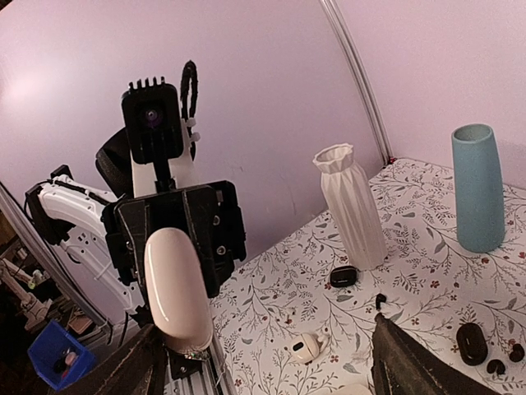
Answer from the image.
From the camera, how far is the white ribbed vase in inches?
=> 17.0 inches.
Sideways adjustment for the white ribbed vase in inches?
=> Right 5.1 inches.
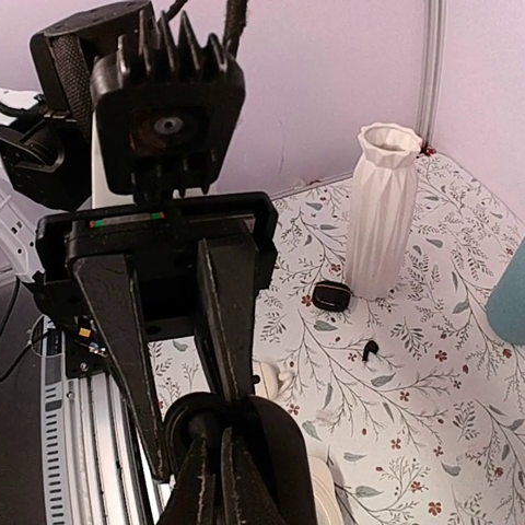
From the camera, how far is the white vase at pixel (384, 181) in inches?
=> 14.1 inches.
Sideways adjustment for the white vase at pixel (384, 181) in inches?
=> Right 7.1 inches.
